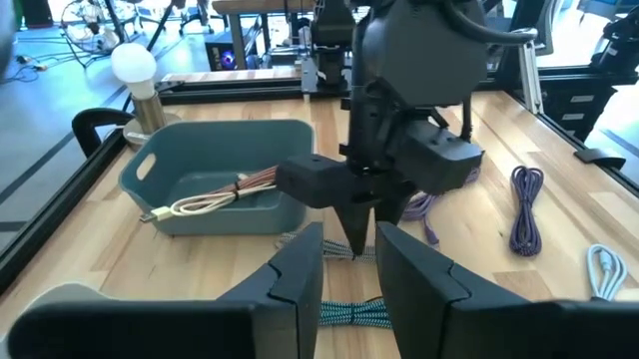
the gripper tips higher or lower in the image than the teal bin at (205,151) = Lower.
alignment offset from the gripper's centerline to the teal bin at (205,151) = Left: 17.3 cm, down: 5.6 cm.
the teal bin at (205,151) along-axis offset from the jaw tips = 33.9 cm.
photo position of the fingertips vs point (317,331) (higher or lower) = Higher.
